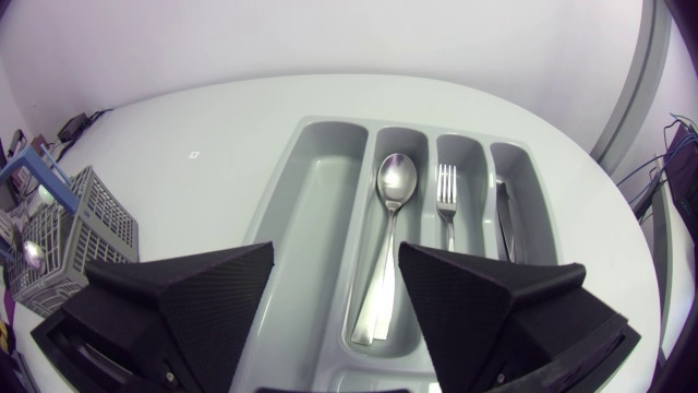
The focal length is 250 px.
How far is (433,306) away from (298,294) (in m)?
0.16

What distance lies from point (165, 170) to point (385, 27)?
1.607 ft

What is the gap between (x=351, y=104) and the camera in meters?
0.41

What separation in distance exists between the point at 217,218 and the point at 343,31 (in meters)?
0.42

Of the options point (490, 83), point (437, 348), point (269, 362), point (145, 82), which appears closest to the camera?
point (437, 348)

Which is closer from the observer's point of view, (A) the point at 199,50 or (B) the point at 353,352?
(B) the point at 353,352

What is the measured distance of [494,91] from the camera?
474 millimetres

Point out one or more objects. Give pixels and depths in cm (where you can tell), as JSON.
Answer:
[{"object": "fork", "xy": [446, 191], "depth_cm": 25.4}, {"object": "knife", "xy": [504, 213], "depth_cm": 23.7}, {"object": "basket", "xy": [75, 228]}, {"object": "spoon", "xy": [394, 187], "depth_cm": 26.0}]

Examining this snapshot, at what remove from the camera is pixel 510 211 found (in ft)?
0.78

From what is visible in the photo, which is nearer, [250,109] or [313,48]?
[250,109]

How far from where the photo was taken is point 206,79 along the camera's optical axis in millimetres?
547

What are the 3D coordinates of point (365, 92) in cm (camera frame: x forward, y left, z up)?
(43.5, -4.9, 16.9)

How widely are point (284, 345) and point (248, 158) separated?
25.2 centimetres

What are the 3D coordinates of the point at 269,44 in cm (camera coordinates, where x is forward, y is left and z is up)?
(47.3, 15.3, 31.0)

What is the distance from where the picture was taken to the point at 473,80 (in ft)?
1.54

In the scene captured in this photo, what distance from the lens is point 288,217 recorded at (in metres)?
0.26

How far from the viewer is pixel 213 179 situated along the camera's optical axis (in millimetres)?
317

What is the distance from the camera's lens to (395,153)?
280mm
